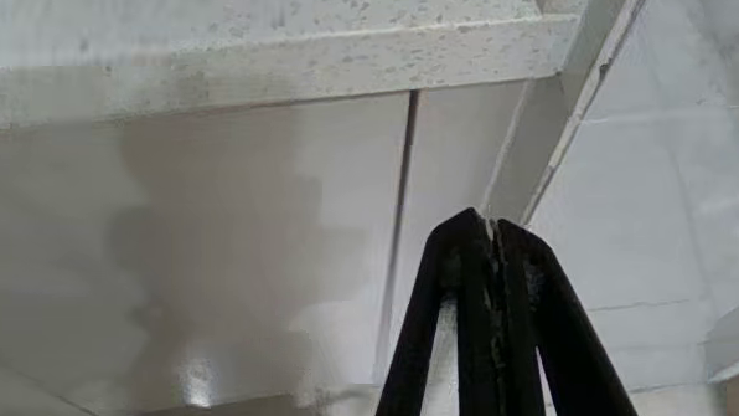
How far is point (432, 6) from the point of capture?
0.989 ft

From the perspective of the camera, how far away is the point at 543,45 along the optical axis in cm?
31.9

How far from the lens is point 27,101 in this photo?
12.11 inches

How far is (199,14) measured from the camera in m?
0.296

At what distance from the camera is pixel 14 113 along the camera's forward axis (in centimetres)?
31.3

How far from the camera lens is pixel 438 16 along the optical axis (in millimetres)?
300

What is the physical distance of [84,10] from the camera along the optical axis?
29.5cm

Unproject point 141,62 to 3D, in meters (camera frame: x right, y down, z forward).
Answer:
(-0.081, -0.051, 0.295)

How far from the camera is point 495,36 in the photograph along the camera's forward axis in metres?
0.309

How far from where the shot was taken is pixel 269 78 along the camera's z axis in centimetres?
31.5
